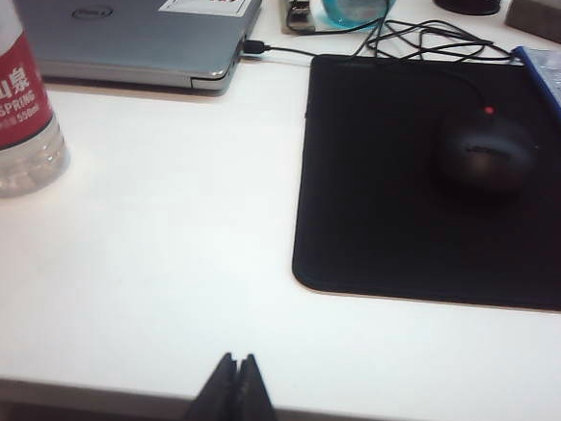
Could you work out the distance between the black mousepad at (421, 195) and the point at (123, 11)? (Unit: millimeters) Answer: 371 mm
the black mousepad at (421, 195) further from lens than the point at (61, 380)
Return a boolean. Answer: true
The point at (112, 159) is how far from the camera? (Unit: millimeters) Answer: 306 mm
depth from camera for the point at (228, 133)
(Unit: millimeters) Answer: 333 mm
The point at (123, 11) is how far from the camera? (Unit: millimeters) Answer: 459 mm
